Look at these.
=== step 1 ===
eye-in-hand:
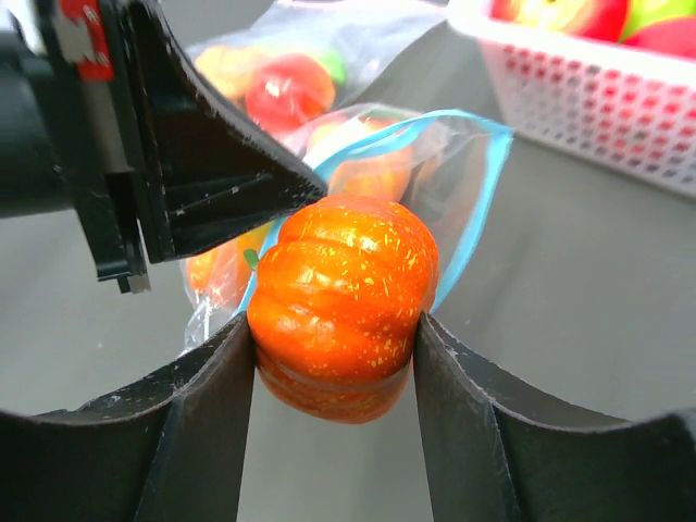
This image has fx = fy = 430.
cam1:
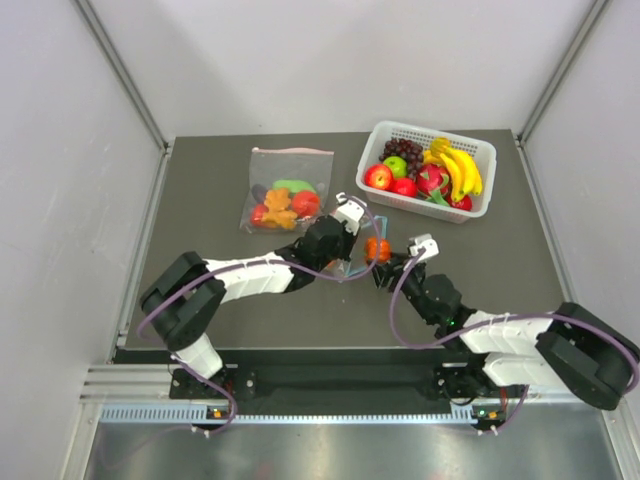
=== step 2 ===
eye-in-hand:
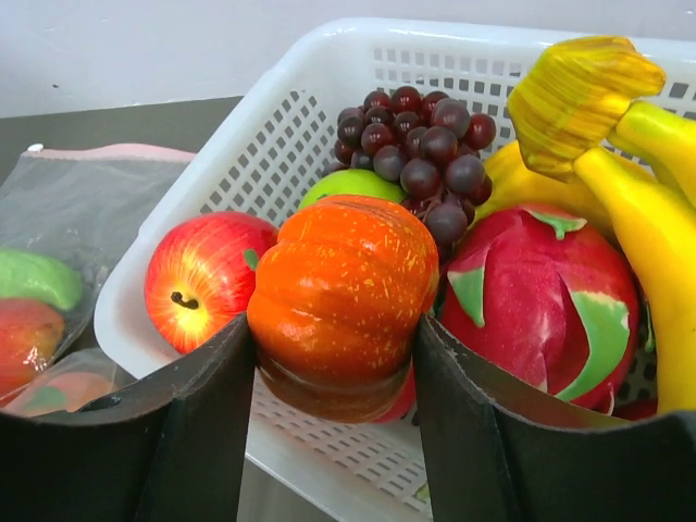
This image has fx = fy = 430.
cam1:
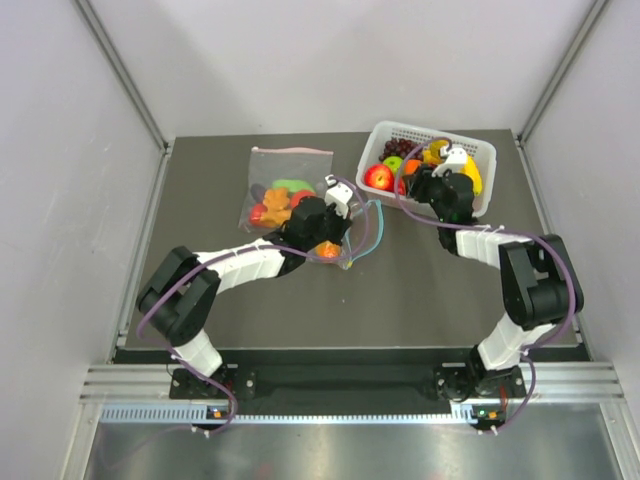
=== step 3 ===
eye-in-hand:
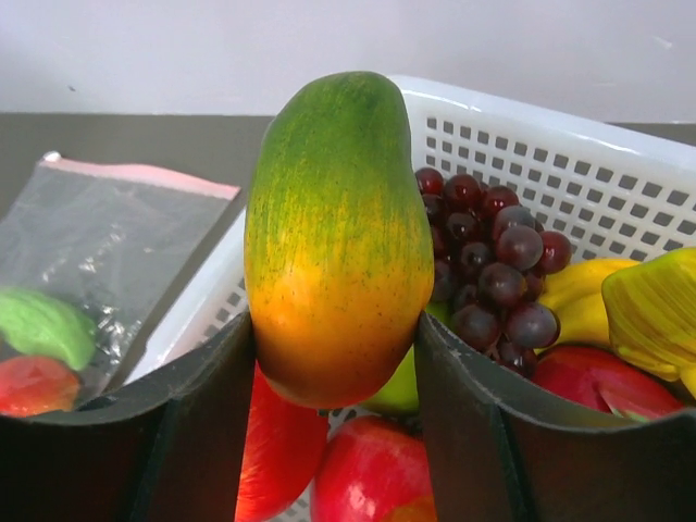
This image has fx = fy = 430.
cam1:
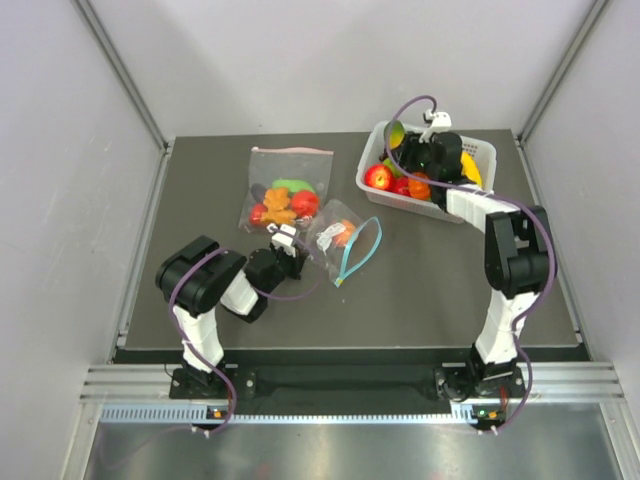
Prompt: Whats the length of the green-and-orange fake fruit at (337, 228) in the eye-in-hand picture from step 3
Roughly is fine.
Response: 11 centimeters

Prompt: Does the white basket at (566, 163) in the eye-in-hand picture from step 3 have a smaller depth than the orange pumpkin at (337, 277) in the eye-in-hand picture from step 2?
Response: nope

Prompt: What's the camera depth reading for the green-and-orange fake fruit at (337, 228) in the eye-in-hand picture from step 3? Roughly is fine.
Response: 11 centimeters

